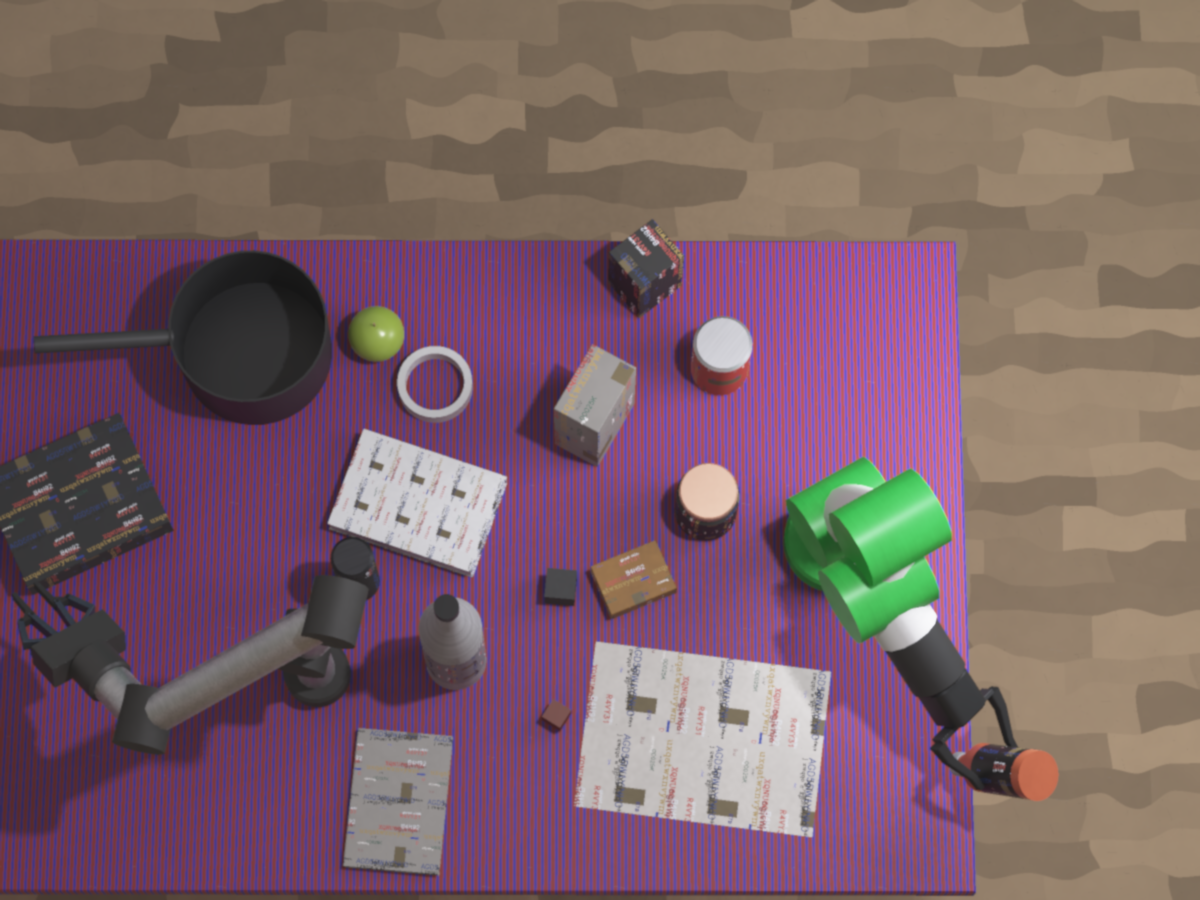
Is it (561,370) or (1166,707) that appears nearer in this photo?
(561,370)

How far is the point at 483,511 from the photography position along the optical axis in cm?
402.8

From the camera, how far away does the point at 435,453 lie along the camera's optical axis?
404.8cm

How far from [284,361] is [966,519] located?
126.0 cm

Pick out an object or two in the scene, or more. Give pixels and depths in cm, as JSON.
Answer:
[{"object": "box", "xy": [594, 405], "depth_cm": 393.0}]

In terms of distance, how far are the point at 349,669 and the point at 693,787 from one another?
45.2cm

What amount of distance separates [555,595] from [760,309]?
471 mm

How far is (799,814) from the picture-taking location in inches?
155.68

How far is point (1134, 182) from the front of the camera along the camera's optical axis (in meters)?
5.04

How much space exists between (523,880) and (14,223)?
1619 mm

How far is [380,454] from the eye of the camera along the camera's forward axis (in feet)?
13.28

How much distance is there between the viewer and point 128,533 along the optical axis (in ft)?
13.12

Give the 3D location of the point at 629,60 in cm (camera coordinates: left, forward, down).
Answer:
(-4.7, 508.7, -62.1)

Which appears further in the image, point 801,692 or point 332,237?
point 332,237

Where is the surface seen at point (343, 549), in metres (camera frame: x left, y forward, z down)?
(0.314, 3.905, 0.122)

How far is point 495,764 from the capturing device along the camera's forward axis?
397.0 centimetres

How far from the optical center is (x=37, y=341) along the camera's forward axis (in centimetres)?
396.4
